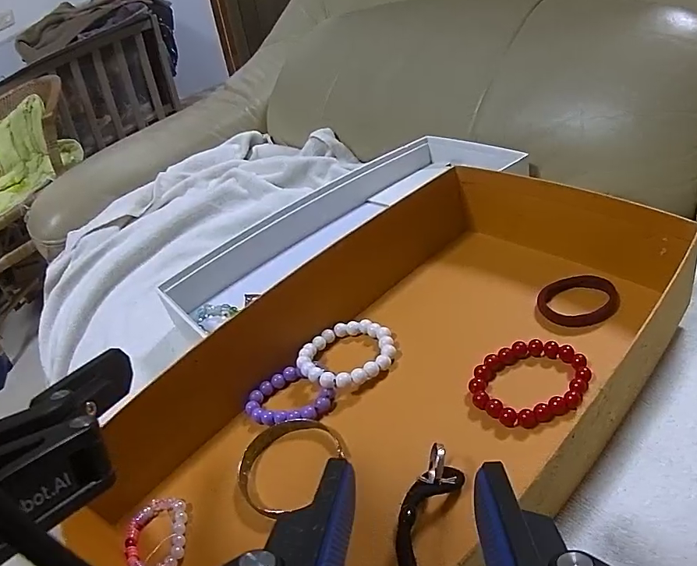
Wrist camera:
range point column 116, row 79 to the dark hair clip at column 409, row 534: 2066 mm
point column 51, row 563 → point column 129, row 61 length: 2134 mm
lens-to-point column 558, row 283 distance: 299 mm
